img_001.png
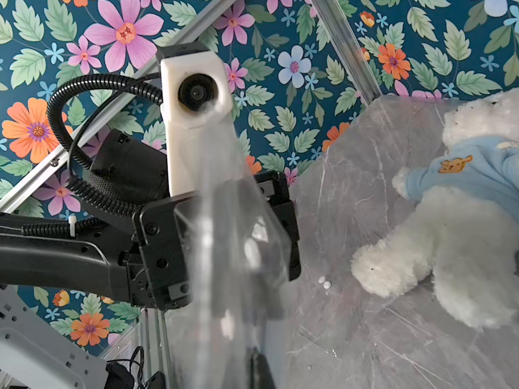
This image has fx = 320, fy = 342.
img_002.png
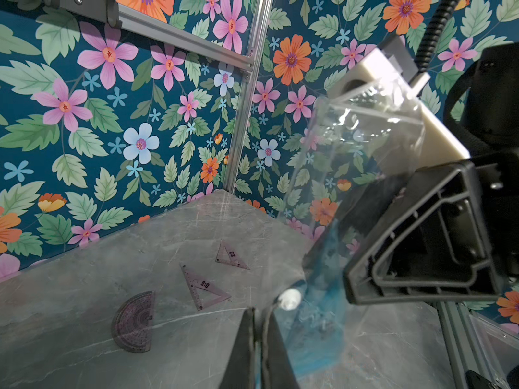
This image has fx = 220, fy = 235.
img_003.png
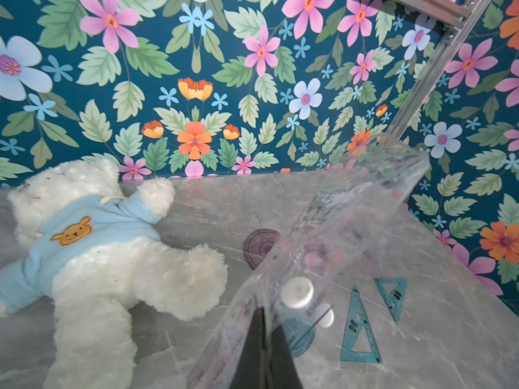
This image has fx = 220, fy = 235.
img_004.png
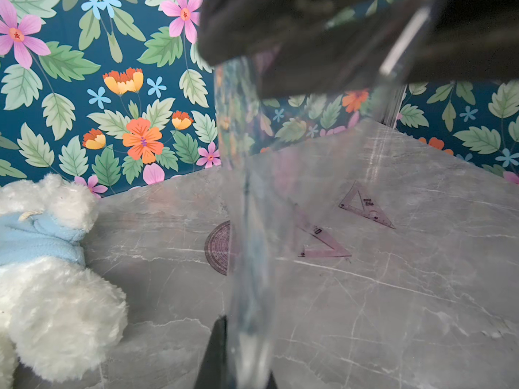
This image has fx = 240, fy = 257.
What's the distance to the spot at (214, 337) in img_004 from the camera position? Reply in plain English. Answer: The camera is 8.1 cm from the spot at (214, 337) in img_004.
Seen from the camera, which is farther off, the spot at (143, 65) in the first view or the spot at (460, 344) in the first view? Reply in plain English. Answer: That would be the spot at (143, 65) in the first view.
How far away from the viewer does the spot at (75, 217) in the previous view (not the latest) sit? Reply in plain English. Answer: It's roughly 26.5 cm from the lens.
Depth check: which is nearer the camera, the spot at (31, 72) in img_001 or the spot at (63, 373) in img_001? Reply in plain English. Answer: The spot at (63, 373) in img_001, it seems.
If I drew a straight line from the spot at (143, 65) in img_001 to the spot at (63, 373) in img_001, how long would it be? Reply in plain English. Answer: About 52.1 cm, straight-line.
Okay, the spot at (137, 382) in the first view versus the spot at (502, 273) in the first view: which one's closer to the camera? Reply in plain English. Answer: Looks like the spot at (502, 273) in the first view.
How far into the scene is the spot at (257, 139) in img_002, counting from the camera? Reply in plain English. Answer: 77.7 cm.
